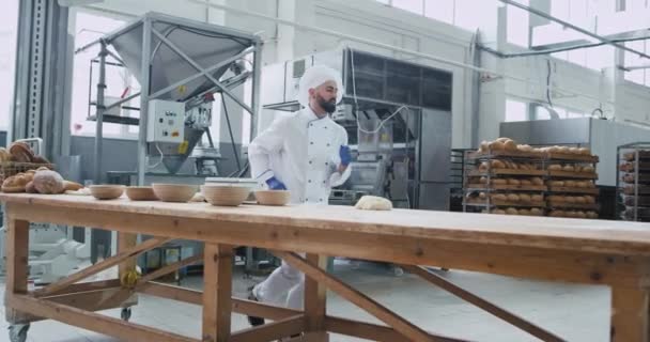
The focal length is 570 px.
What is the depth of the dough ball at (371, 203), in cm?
200.6
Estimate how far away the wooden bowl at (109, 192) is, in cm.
229.7
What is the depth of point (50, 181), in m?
2.590
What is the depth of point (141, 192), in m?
2.248
